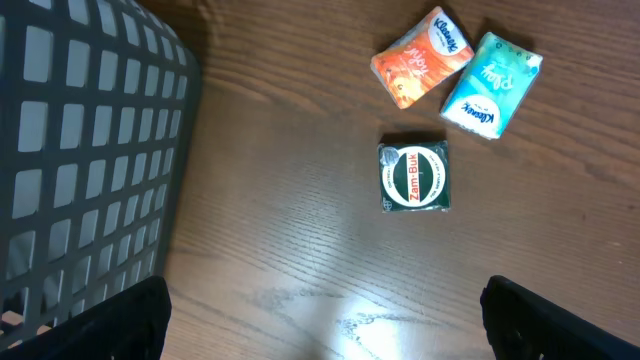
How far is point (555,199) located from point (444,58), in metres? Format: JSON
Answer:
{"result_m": 0.168}
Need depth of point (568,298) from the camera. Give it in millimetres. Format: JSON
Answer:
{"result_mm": 309}
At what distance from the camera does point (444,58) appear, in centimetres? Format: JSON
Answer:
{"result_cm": 27.2}
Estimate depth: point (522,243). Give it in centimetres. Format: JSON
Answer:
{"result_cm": 31.0}
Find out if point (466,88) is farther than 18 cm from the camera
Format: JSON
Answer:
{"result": true}
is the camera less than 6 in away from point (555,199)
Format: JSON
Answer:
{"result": false}
